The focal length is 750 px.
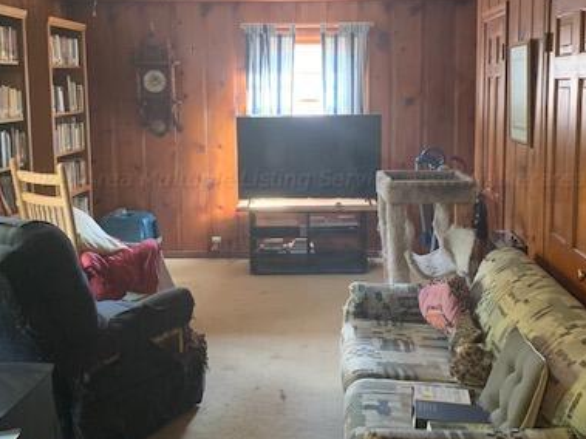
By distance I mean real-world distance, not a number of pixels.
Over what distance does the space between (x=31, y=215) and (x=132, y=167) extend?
2.03 metres

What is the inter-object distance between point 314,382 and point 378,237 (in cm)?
268

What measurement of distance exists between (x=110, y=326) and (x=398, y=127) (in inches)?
150

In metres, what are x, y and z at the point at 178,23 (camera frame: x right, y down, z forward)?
(-0.97, -1.66, 6.32)

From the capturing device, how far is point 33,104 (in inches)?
211

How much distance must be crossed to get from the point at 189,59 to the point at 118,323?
12.2 ft

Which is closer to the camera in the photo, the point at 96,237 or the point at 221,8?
the point at 96,237

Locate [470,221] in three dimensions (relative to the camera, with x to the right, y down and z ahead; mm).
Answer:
(1056, 13, 4433)

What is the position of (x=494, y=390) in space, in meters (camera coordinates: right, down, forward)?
(0.68, 0.57, 2.54)

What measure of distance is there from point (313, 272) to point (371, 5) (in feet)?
7.44

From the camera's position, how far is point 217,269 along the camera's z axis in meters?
6.27

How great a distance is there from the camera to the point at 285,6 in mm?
6243

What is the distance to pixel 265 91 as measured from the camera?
20.6ft

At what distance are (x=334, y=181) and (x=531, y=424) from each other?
13.5ft

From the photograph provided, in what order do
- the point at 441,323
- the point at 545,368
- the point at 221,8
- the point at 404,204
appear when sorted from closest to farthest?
the point at 545,368 → the point at 441,323 → the point at 404,204 → the point at 221,8

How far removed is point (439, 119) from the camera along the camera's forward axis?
6267mm

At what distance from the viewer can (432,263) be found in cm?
423

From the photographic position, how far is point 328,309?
16.9 feet

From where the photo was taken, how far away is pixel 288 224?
20.9 feet

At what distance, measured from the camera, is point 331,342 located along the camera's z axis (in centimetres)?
451

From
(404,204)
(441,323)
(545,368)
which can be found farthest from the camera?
(404,204)

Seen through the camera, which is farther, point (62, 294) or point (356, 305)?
point (356, 305)
